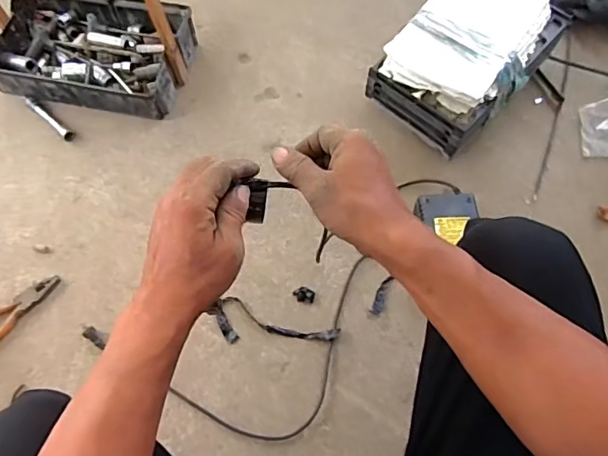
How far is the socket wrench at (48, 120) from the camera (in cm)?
90.5
